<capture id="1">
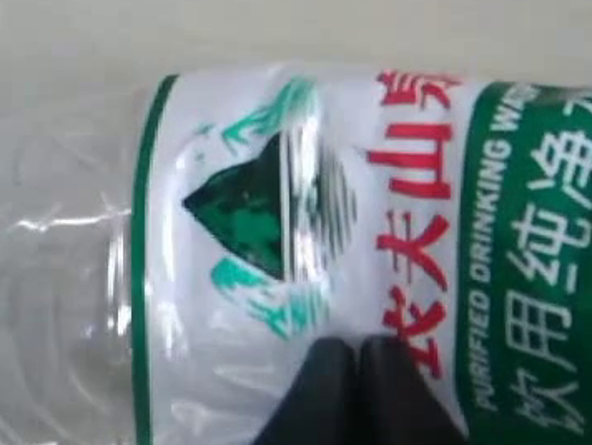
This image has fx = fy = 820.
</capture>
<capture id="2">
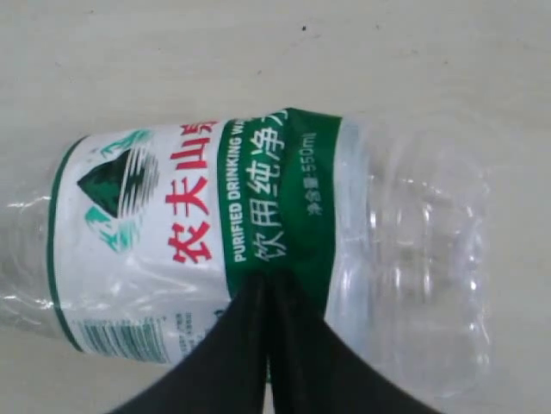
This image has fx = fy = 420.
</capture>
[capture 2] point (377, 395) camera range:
2.5 inches
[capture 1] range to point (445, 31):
5.1 inches
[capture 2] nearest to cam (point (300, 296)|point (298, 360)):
Point (298, 360)
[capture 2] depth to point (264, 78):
6.1 inches
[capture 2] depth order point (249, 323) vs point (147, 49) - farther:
Point (147, 49)
